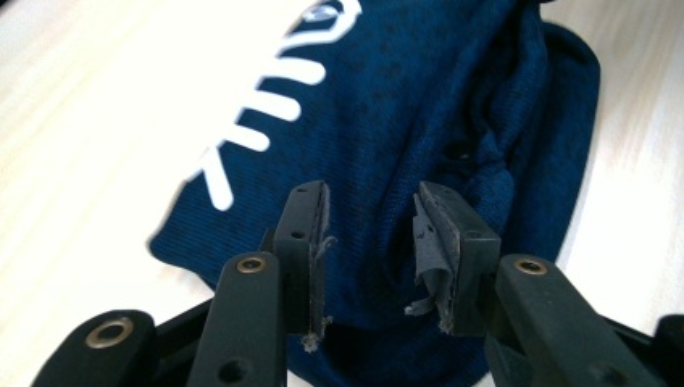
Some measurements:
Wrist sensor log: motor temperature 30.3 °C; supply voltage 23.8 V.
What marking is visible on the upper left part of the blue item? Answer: It bears a white design that includes a row of short, rounded bars resembling a fish skeleton.
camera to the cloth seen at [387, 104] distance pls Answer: 147 millimetres.
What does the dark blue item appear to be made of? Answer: It appears to be made of a knitted or woven fabric.
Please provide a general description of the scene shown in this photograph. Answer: The two dark jaws of a gripper extend into the view from the lower edge, with worn, frayed material on their inner faces. Beyond them, a dark blue fabric item with a white design lies crumpled on a pale surface with a wood-like grain. The left side of the surface appears very brightly lit.
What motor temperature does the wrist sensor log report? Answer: The reported motor temperature is 30.3 °C.
